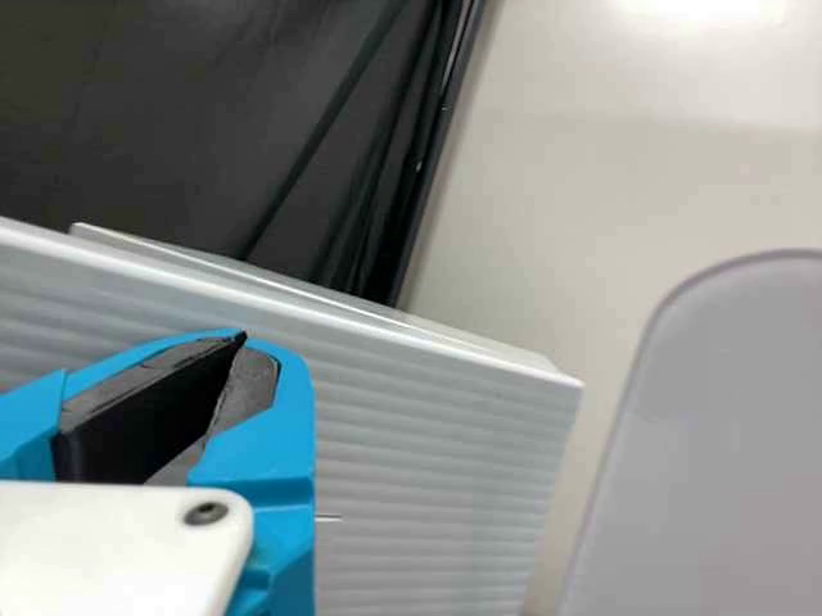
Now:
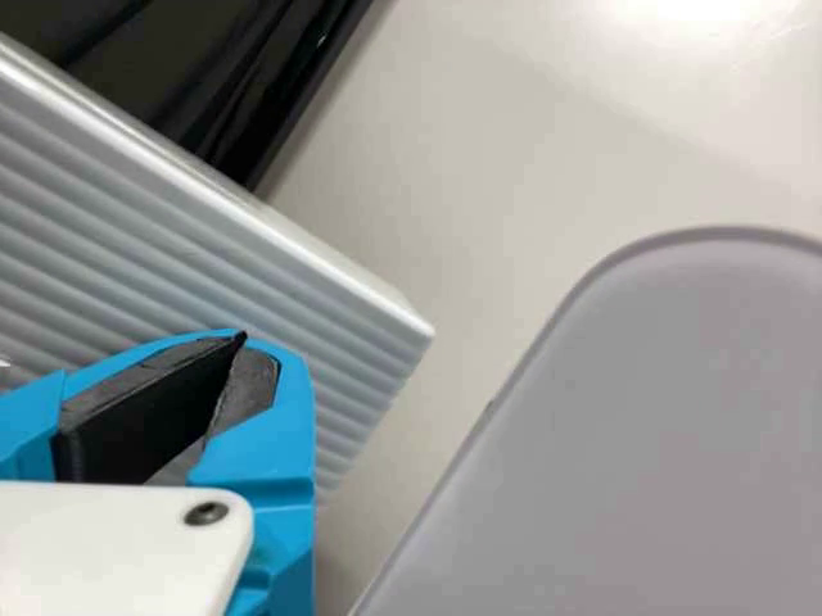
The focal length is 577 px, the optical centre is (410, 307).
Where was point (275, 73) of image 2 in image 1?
[390, 205]
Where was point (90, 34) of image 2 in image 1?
[249, 228]
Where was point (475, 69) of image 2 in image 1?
[558, 142]
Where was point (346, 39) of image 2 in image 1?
[439, 156]
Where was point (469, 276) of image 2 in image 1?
[611, 325]
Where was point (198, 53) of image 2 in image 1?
[328, 212]
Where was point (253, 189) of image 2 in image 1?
[397, 304]
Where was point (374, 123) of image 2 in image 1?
[483, 217]
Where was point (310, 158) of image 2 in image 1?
[436, 264]
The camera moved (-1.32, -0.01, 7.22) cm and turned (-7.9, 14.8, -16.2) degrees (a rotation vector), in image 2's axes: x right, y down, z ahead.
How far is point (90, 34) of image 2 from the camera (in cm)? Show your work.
Match in image 1: (249, 228)
Lens distortion: small
With the camera's turn undone = (249, 228) rotated by (7.9, -14.8, 16.2) degrees = (111, 60)
Parallax in y = 60 - 34 = 26 px
Pixels from centre = 60 - 307 = -247 px
Depth = (focal length * move down - pixels from centre * move ahead) / parallax = (577 * (-0.01) - (-247) * 7.22) / 26 = (-5.77 - (-1783.34)) / 26 = 1777.57 / 26 = 68.4 cm
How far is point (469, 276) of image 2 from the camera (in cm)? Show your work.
Match in image 1: (611, 325)
Lens distortion: small
With the camera's turn undone = (611, 325) rotated by (7.9, -14.8, 16.2) degrees = (455, 279)
Parallax in x = 455 - 469 = -14 px
Pixels from centre = 455 - 410 = 45 px
Depth = (focal length * move right - pixels from centre * move ahead) / parallax = (577 * (-1.32) - 45 * 7.22) / (-14) = (-761.64 - 324.9) / (-14) = -1086.54 / (-14) = 77.6 cm
